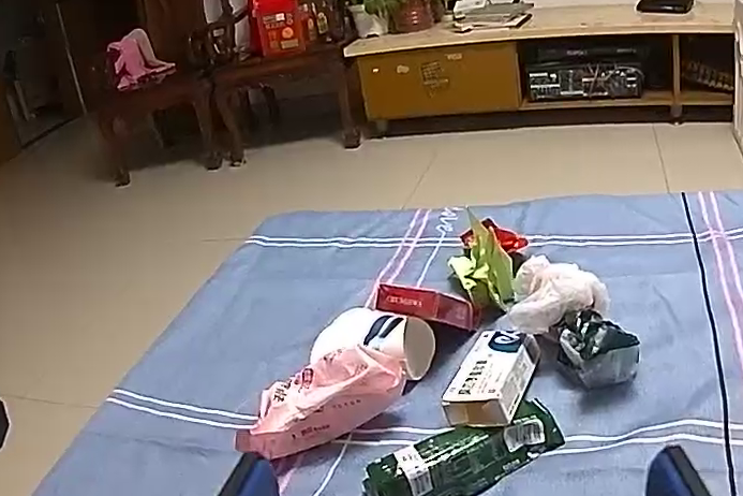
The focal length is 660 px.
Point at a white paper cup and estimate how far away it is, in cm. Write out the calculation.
Position in the image: (409, 337)
Edges: (324, 330), (433, 352)
Apparent size = sqrt((433 - 324)^2 + (352 - 330)^2) = 111 px
Physical size: about 9.7 cm
Depth = focal length * physical size / apparent size = 660 * 9.7 / 111 = 57.7 cm
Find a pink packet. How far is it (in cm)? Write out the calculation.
Position in the image: (348, 387)
Edges: (237, 447), (399, 358)
Apparent size = sqrt((399 - 237)^2 + (447 - 358)^2) = 185 px
Physical size: about 14.1 cm
Depth = focal length * physical size / apparent size = 660 * 14.1 / 185 = 50.3 cm
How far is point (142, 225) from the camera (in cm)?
225.2
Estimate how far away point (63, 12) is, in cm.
406.6
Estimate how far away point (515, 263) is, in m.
0.68
